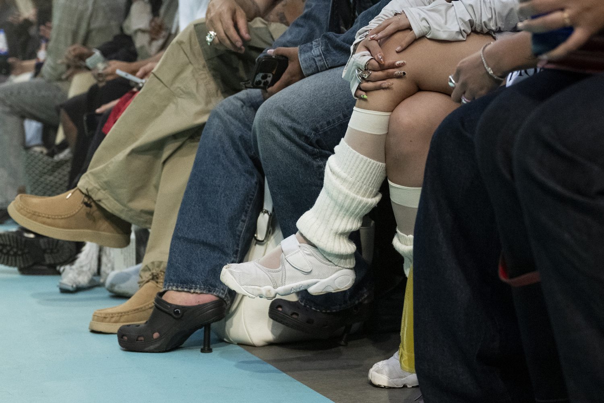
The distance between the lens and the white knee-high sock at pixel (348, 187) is 65.4 in.
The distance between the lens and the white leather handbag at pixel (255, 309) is 81.0 in.
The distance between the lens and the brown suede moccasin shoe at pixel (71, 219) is 90.1 in.
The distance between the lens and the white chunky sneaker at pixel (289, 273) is 67.3 in.
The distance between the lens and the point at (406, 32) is 64.8 in.
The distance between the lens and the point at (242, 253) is 81.0 in.
